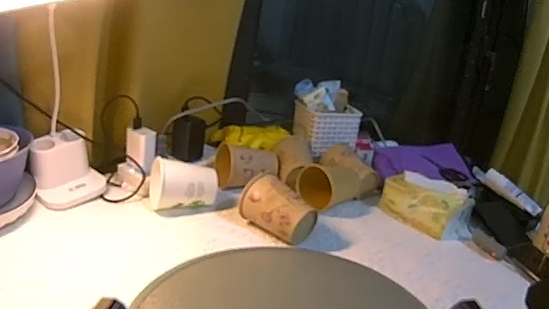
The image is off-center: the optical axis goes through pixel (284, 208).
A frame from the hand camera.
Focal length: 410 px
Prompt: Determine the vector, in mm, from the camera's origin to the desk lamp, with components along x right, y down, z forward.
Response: -314, -21, 518

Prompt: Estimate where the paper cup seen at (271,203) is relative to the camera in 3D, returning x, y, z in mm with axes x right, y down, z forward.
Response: -17, 11, 500

